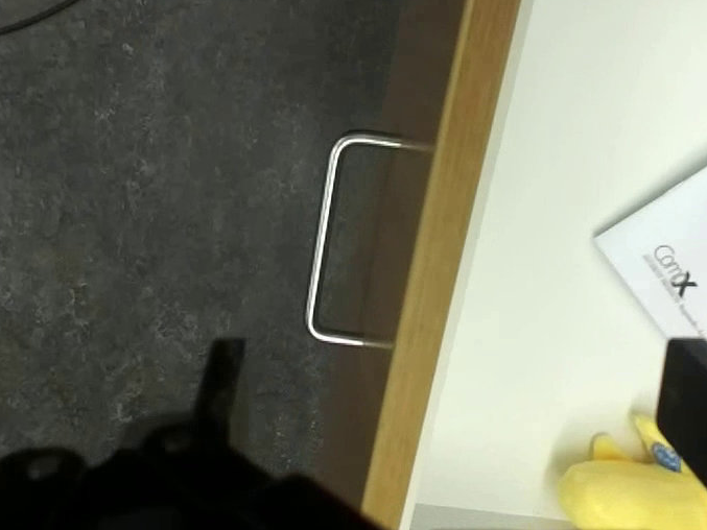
Question: what's the real distance the spot at (126,95) to the spot at (225,38)
(Unit: millimeters) Number only.
Answer: 166

Question: Which sits further from the lens, the spot at (293,327) or the spot at (55,33)?
Answer: spot at (293,327)

Question: How far away does the spot at (413,333) sit from the point where this was shot? (Unit: millimeters) Number only.
Answer: 301

